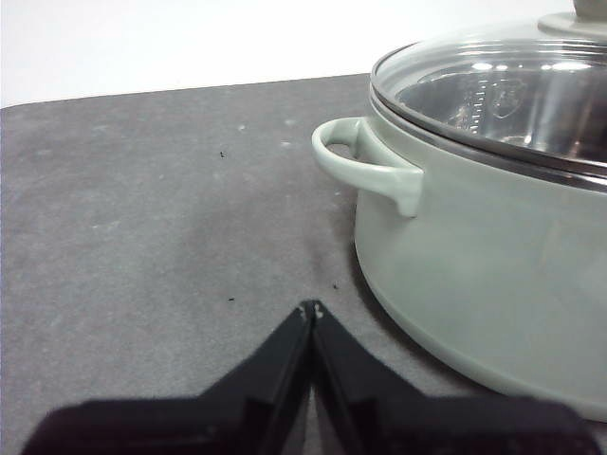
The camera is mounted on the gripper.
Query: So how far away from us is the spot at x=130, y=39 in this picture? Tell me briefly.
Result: The range from the camera to the spot at x=130, y=39 is 0.661 metres.
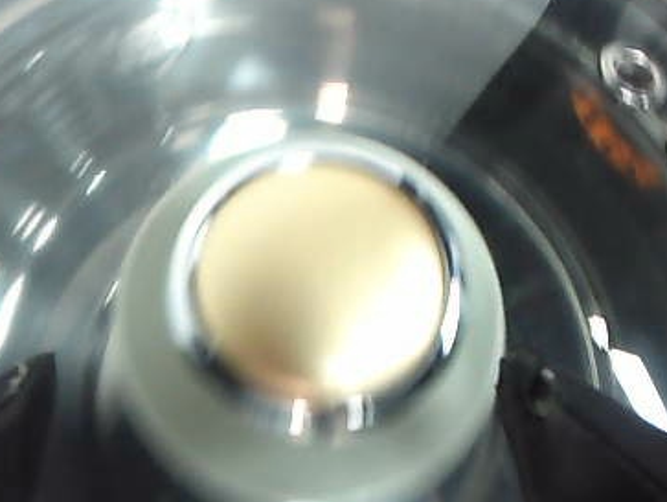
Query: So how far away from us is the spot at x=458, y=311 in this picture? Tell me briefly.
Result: The range from the camera to the spot at x=458, y=311 is 0.131 metres.
